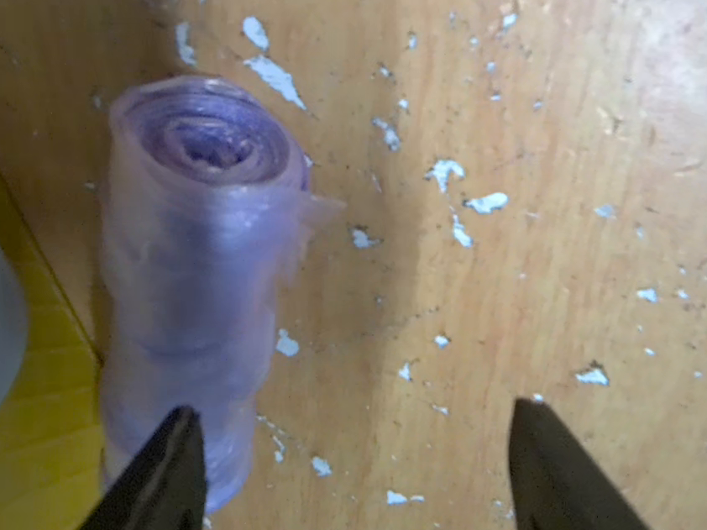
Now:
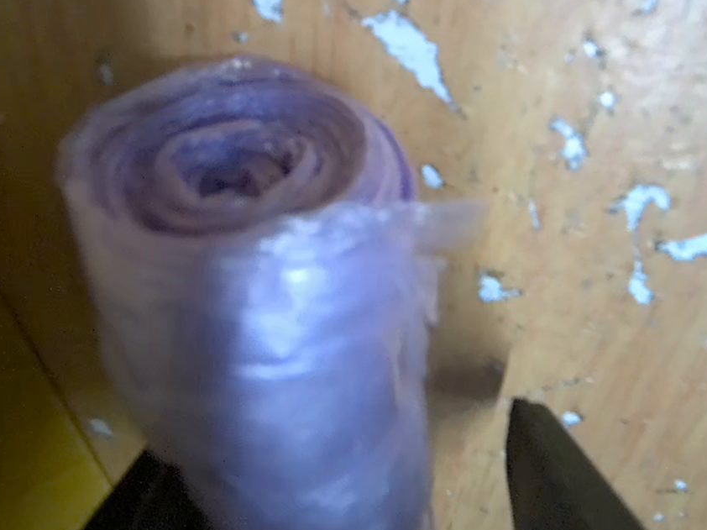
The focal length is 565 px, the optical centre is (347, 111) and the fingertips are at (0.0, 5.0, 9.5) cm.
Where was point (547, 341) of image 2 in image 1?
[408, 278]
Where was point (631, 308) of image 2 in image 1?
[460, 250]
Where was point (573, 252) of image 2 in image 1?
[409, 209]
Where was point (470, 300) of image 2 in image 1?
[348, 247]
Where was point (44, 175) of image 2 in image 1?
[65, 165]
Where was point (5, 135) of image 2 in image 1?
[38, 143]
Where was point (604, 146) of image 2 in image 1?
[410, 134]
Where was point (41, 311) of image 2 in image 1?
[67, 263]
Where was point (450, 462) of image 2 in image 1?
[363, 380]
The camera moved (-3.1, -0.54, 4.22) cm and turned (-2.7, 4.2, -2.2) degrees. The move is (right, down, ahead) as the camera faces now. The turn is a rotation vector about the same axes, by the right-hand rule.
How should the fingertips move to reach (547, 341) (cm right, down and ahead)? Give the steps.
In image 1: (408, 278)
Lens distortion: small
Corrected for the turn = (408, 278) rotated by (2.7, -4.2, 2.2) degrees = (360, 250)
Disparity in x = 360 − 547 = -187 px
Pixels from centre = 360 − 347 = 13 px
Depth = (focal length × move right − pixels from centre × move ahead) / disparity = (565 × (-3.1) − 13 × 4.22) / (-187) = (-1751.5 − 54.86) / (-187) = -1806.36 / (-187) = 9.7 cm
Right of the camera ≈ 3.4 cm
Down from the camera ≈ 3.7 cm
From the fingertips = (right, down, depth) − fingertips = (3.4, 3.7, 9.7) − (0.0, 5.0, 9.5) = (3.4, -1.3, 0.2) cm
If I closed now, would that point be between the fingertips? maybe
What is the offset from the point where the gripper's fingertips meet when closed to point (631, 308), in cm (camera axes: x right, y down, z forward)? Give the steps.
In image 1: (460, 250)
Lens distortion: small
Corrected for the turn = (460, 250) rotated by (2.7, -4.2, 2.2) degrees = (412, 224)
Disparity in x = 412 − 631 = -219 px
Pixels from centre = 412 − 347 = 65 px
Depth = (focal length × move right − pixels from centre × move ahead) / disparity = (565 × (-3.1) − 65 × 4.22) / (-219) = (-1751.5 − 274.3) / (-219) = -2025.8 / (-219) = 9.3 cm
Right of the camera ≈ 4.6 cm
Down from the camera ≈ 3.0 cm
From the fingertips = (right, down, depth) − fingertips = (4.6, 3.0, 9.3) − (0.0, 5.0, 9.5) = (4.6, -2.0, -0.2) cm
If I closed now, would that point be between the fingertips? no
